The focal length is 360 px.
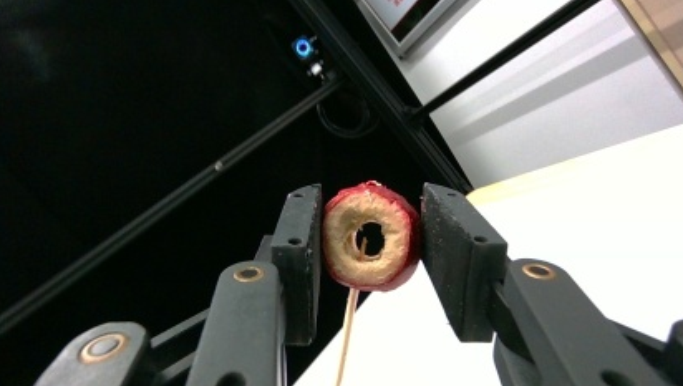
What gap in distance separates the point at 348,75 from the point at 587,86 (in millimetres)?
857

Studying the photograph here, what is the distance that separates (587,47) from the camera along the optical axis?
119.7cm

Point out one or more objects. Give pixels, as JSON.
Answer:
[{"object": "stick", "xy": [347, 340]}]

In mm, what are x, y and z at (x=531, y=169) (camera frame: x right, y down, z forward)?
(823, -100, 1552)

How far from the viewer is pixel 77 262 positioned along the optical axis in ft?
3.444

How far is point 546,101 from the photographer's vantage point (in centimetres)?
137.3

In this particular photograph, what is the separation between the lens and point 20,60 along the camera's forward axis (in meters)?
1.066

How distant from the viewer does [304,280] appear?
0.075 m

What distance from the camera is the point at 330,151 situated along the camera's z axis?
147.6 cm

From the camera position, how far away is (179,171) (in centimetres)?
121.9

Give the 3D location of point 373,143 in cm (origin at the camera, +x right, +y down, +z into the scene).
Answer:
(14.1, -21.6, 156.9)

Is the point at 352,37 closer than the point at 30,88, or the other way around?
the point at 30,88

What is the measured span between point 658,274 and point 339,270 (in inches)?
9.78

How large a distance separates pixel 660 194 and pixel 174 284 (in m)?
1.227

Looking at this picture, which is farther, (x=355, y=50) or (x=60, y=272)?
(x=355, y=50)

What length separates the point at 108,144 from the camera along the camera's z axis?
1138mm

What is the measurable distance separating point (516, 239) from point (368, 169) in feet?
3.837

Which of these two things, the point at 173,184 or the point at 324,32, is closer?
the point at 173,184
